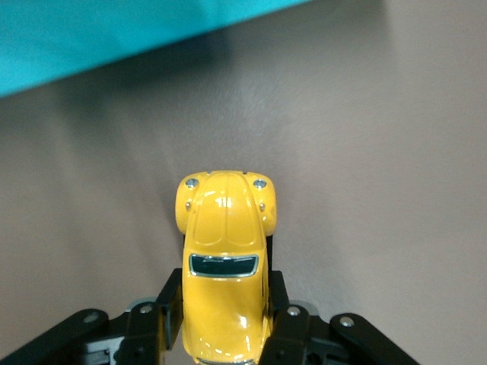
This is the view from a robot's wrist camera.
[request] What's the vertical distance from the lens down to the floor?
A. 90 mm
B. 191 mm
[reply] B. 191 mm
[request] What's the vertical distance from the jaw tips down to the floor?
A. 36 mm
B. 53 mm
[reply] A. 36 mm
